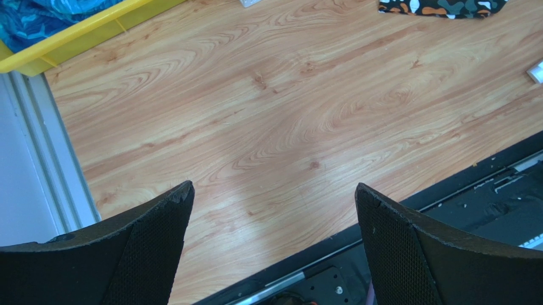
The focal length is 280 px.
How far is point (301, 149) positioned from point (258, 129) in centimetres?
7.9

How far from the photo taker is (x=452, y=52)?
49.9cm

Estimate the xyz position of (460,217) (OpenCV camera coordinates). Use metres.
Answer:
(0.310, 0.106, 0.458)

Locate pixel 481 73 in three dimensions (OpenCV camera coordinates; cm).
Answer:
(37.6, -14.9, 49.7)

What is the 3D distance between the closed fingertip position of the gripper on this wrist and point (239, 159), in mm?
309

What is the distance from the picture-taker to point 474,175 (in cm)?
47.4

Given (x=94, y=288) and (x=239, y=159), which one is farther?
(x=239, y=159)

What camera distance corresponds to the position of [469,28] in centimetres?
50.7

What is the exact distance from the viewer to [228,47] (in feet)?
1.561

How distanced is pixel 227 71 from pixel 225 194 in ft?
0.685

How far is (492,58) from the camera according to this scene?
1.648 feet

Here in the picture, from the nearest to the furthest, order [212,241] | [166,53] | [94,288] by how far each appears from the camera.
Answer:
[94,288] < [212,241] < [166,53]

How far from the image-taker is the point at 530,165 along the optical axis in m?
0.479

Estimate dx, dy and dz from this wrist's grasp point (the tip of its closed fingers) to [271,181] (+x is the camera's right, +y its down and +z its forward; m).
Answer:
(-0.006, 0.025, 0.302)

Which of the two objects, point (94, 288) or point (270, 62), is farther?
point (270, 62)

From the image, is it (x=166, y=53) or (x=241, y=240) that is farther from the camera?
(x=166, y=53)

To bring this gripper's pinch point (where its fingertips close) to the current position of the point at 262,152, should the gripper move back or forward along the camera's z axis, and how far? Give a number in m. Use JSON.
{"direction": "forward", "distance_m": 0.307}

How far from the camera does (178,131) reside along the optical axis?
1.485 feet

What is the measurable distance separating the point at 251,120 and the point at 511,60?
492 mm

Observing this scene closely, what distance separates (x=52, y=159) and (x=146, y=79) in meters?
0.201

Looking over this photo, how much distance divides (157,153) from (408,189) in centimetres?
42.2

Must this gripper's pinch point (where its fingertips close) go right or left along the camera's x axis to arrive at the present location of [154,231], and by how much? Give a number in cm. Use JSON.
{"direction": "left", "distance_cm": 4.5}

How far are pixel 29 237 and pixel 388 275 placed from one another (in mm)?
517

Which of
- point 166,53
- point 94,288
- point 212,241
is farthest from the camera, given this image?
point 166,53

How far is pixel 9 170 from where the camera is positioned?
42.2cm

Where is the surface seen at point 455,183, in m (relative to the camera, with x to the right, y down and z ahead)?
(0.310, 0.049, 0.470)

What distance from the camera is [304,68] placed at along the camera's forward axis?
479 millimetres
